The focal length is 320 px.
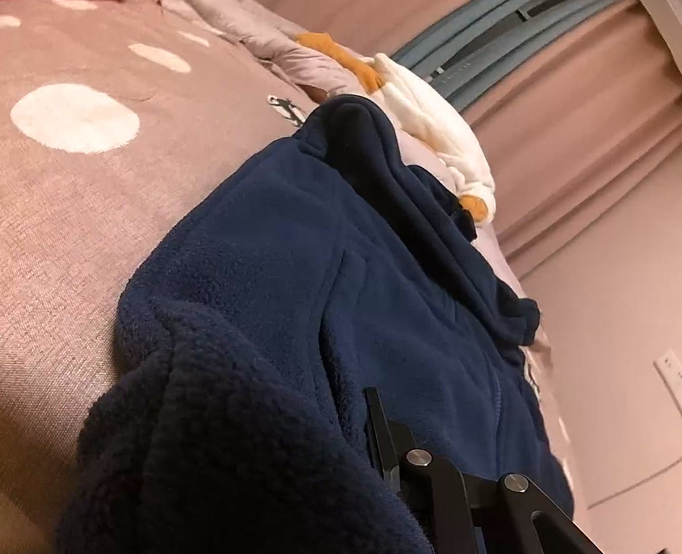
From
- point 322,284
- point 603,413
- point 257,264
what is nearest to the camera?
point 257,264

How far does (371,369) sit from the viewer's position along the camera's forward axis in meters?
0.124

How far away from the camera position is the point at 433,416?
0.123 metres

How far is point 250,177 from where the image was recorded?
0.151m

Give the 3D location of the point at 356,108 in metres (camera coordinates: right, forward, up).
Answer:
(0.014, 0.250, 0.145)

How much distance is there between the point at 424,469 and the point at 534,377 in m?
0.589

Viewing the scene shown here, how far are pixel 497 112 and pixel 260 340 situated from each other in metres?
1.508

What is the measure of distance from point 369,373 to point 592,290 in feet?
4.917

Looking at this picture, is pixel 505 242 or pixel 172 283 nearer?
pixel 172 283

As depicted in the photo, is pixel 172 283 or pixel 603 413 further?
pixel 603 413

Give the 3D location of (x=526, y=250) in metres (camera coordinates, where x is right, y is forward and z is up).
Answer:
(0.955, 1.475, 0.162)

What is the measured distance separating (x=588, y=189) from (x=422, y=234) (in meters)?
1.607

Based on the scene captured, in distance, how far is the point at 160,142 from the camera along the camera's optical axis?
0.129 m

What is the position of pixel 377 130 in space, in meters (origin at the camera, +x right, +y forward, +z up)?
(0.031, 0.257, 0.127)

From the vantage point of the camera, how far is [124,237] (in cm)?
8.8

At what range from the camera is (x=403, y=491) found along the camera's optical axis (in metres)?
0.066

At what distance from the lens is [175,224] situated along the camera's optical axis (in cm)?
10.9

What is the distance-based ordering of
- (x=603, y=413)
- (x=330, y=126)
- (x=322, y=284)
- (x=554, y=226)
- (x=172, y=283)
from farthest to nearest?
(x=554, y=226) > (x=603, y=413) > (x=330, y=126) > (x=322, y=284) > (x=172, y=283)

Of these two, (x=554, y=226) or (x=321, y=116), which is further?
(x=554, y=226)

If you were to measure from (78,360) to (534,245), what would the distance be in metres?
1.768

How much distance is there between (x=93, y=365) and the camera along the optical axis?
6.1 cm

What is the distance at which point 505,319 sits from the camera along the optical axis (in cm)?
32.4

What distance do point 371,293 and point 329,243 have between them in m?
0.033
